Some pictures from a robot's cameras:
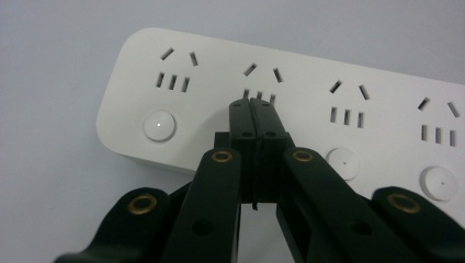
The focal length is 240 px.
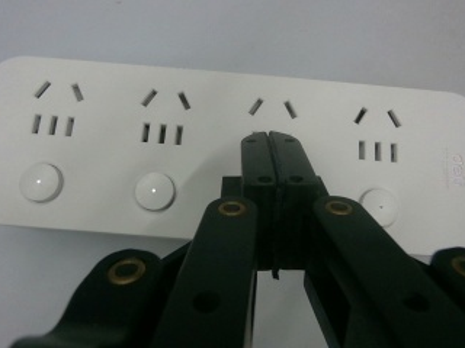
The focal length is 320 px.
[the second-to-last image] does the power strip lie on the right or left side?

right

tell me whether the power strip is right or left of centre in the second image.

left

